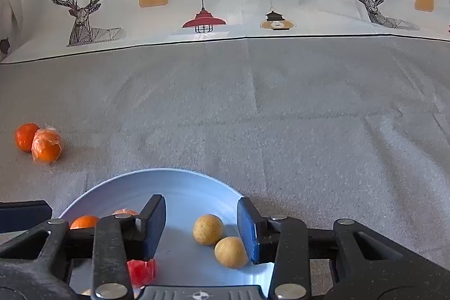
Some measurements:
From the camera, which is not to the right of the other, the tan ball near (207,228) or the orange near (25,133)? The orange
Taking error as where the robot ended minus where it should be, in image x increasing rightward: if it should be at the orange near (25,133) but ended at the tan ball, is the error positive or negative? Positive
Scanning the photo from top to bottom, do you reach the orange near (25,133) after the tan ball? No
